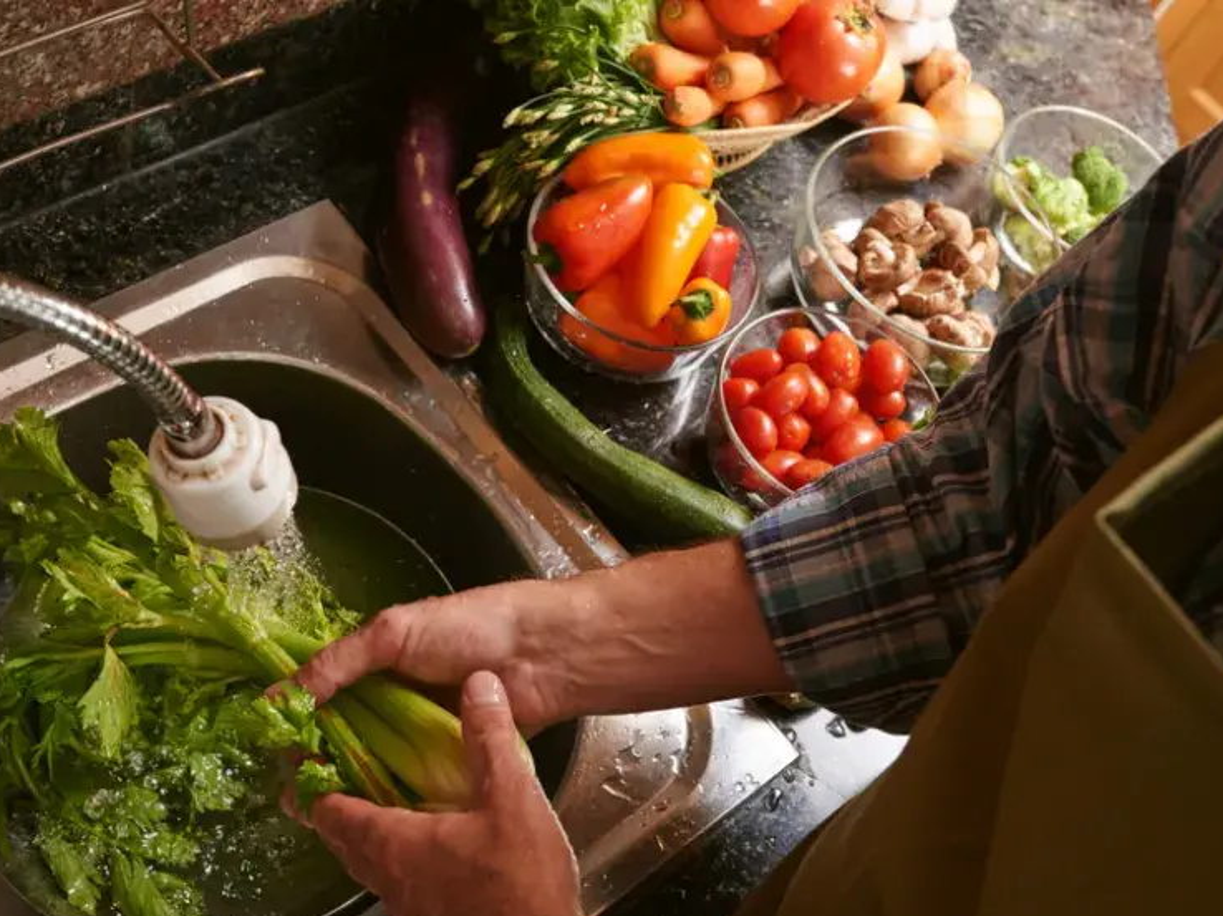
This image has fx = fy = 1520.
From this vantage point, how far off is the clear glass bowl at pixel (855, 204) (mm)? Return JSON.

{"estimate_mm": 1200}

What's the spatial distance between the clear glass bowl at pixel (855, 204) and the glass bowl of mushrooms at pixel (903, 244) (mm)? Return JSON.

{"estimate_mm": 79}

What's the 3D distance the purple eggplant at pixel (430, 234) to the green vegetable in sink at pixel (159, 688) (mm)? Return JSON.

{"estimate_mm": 331}

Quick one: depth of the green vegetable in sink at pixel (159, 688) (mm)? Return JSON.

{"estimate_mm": 886}

